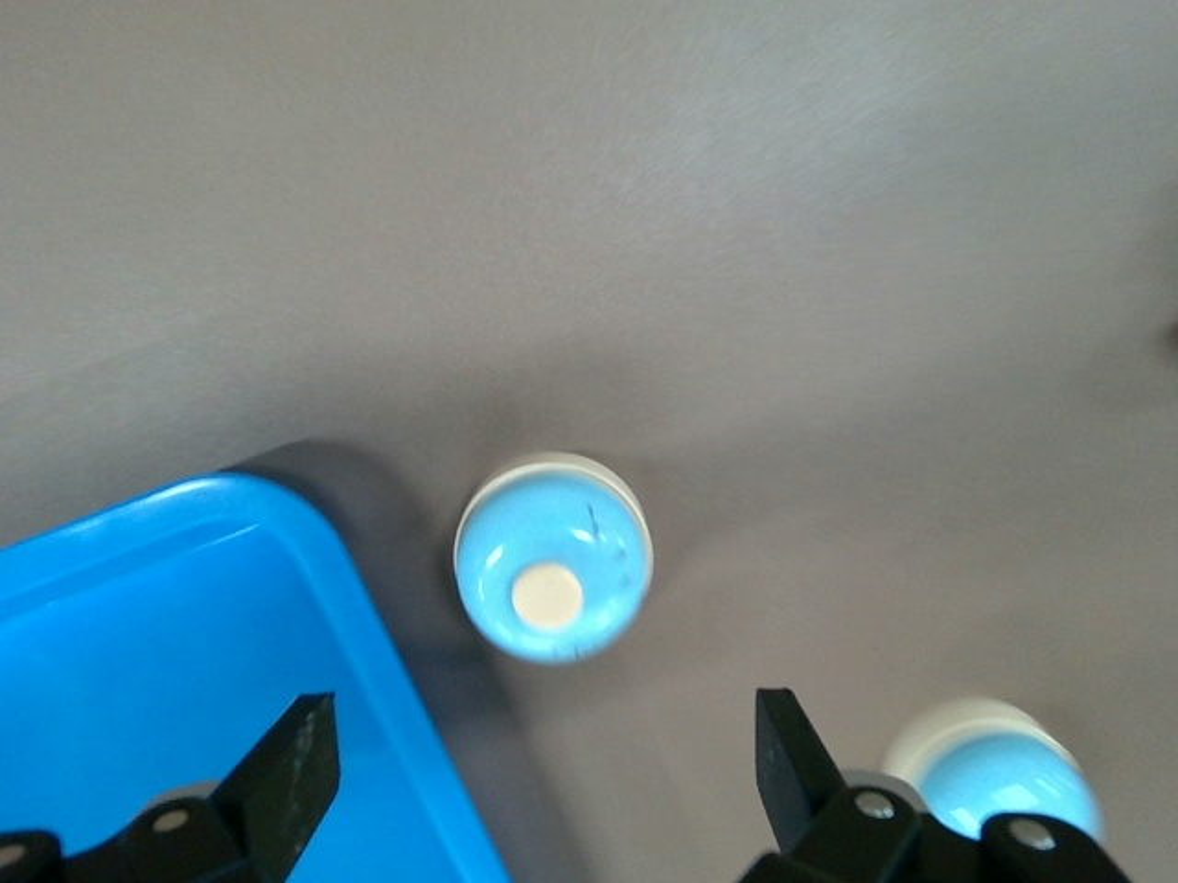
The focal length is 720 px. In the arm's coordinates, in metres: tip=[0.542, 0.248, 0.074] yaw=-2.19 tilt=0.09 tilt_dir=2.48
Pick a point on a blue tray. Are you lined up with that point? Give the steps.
Blue tray: pixel (170, 620)
Spot straight below the gripper: (554, 626)
Offset right in the image ~ -0.132 m
Offset up in the image ~ -0.014 m
Image right, in the arm's axes = (cos(yaw), sin(yaw)) = (cos(-2.19), sin(-2.19)) = (-0.580, -0.814)
Image up, in the arm's axes = (-sin(yaw), cos(yaw)) = (0.814, -0.580)
Move = offset right * image right + offset up * image up = -0.132 * (-0.580, -0.814) + (-0.014) * (0.814, -0.580) = (0.065, 0.116) m
Goal = tip + move = (0.542, 0.248) + (0.065, 0.116) = (0.607, 0.364) m
Length of the move = sqrt(0.065**2 + 0.116**2) = 0.133 m
Lined up (within 0.02 m)? 0.133 >= 0.02, so no
